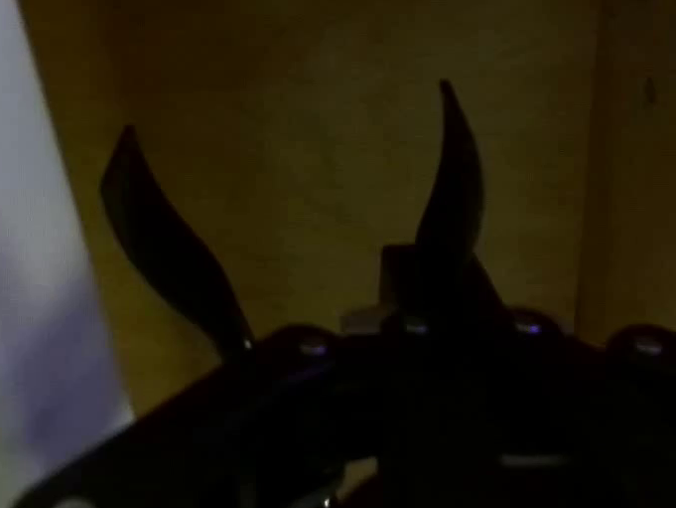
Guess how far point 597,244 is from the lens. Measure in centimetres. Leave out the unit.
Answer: 26.9
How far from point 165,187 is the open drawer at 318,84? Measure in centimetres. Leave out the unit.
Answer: 7.5
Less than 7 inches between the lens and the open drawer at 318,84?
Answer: No
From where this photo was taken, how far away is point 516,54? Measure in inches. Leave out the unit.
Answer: 9.9
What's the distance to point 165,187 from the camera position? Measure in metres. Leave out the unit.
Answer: 0.284
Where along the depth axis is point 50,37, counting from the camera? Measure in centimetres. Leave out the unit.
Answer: 25.1
